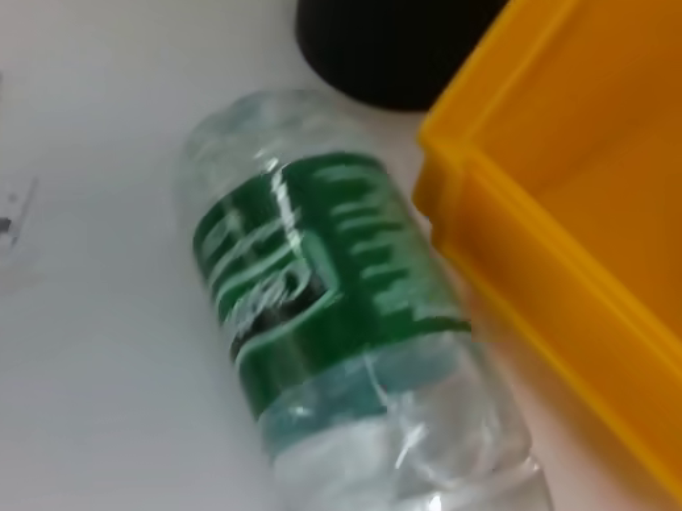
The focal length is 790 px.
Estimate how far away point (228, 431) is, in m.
0.22
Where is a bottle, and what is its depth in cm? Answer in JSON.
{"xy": [411, 480], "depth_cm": 15.9}
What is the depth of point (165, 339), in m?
0.23
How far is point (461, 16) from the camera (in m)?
0.24
